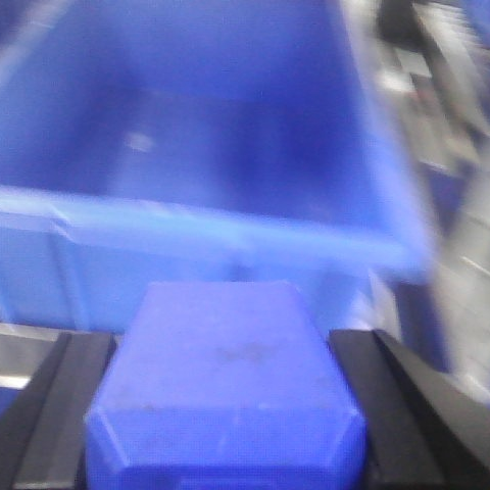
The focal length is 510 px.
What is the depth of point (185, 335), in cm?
9.8
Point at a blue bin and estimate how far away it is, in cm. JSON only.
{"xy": [223, 395], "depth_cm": 7.8}
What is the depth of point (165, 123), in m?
0.71
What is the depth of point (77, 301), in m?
0.41
